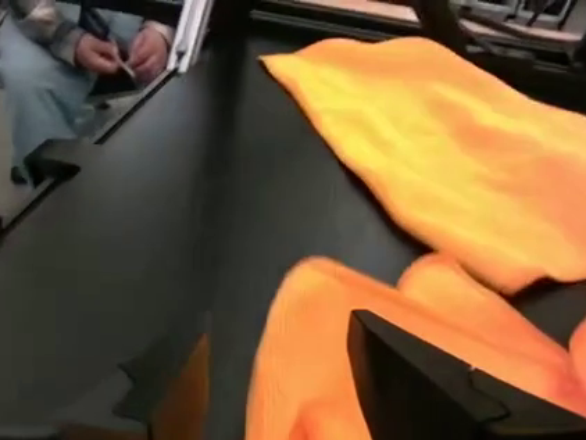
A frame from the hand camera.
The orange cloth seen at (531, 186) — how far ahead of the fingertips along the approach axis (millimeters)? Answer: 175 mm ahead.
